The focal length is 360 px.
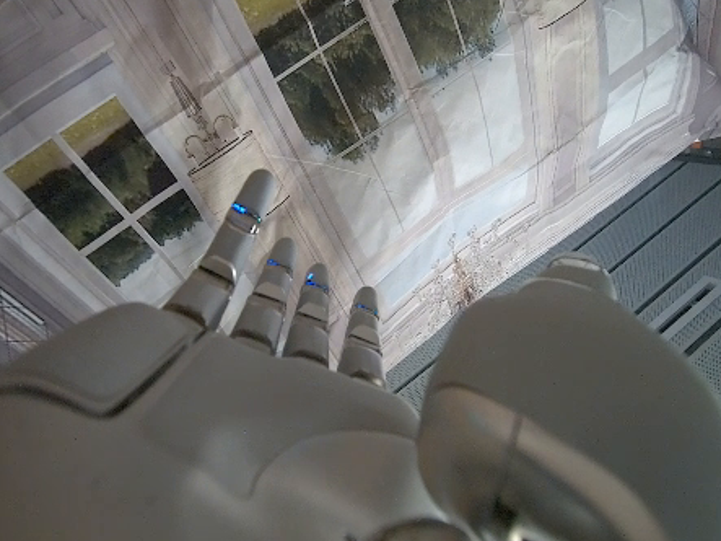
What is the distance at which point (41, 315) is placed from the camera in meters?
0.48

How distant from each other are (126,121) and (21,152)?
126 mm

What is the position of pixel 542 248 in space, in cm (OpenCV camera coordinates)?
(41.2, -4.6, 86.6)

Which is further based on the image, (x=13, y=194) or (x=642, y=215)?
(x=642, y=215)

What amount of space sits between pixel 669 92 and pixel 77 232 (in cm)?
108.7

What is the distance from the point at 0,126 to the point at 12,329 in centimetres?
25.1

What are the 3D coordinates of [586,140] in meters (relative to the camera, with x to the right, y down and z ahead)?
(0.440, -0.234, 0.753)

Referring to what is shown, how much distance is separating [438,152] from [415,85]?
0.327ft

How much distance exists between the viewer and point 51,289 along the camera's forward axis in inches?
18.97

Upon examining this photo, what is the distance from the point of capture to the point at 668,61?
73.4 cm

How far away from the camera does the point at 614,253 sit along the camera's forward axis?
1.78 meters

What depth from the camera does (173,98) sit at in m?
0.47

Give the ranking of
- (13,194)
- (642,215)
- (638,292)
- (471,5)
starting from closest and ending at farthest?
(13,194) → (471,5) → (638,292) → (642,215)

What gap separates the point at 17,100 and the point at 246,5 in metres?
0.30

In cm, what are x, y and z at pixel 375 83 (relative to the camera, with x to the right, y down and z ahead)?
(1.9, -25.4, 54.2)

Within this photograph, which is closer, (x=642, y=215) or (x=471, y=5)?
(x=471, y=5)

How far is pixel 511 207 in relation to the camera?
2.472ft

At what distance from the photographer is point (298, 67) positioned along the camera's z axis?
0.51m

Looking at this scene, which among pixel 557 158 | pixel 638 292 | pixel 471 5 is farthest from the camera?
pixel 638 292

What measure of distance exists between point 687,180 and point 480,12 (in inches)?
80.38

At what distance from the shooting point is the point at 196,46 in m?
0.46

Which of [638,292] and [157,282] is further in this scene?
[638,292]

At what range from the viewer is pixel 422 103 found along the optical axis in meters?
0.56
